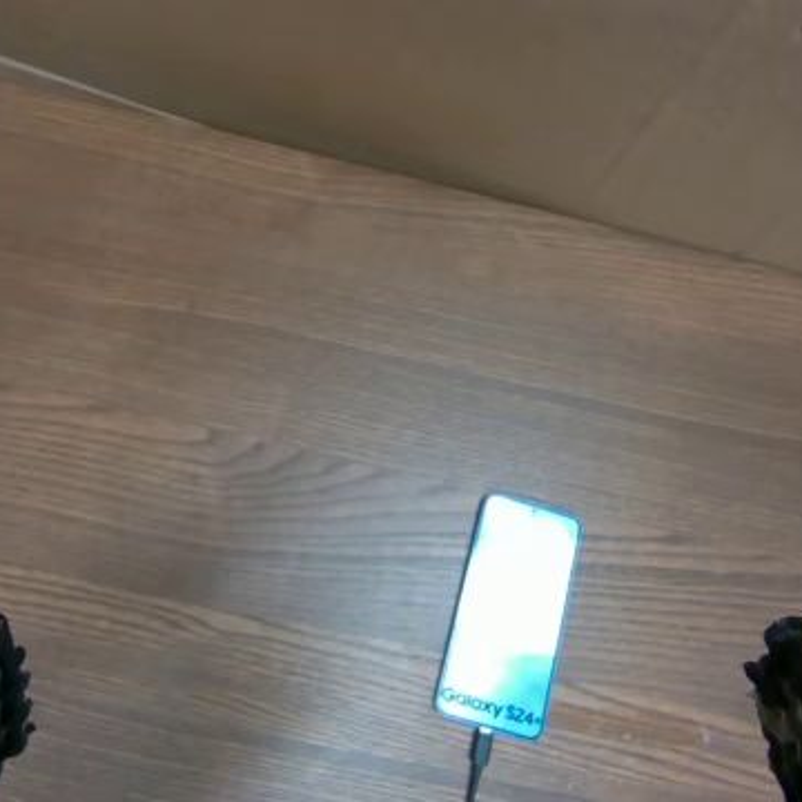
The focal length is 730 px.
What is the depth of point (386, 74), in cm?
53.2
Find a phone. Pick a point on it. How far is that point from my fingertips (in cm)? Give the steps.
Where the fingertips would meet: pixel (367, 659), depth ≈ 9.5 cm
Phone: pixel (509, 624), depth ≈ 50.7 cm
Ahead = object depth - fingertip depth = 50.7 - 9.5 = 41.2 cm
Right of the fingertips ≈ 9.5 cm
Down from the fingertips ≈ 12.2 cm
Total distance = √(ahead² + right² + down²) = √(41.2² + 9.5² + 12.2²) = 44.0 cm
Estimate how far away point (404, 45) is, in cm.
50.5
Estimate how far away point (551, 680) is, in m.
0.50
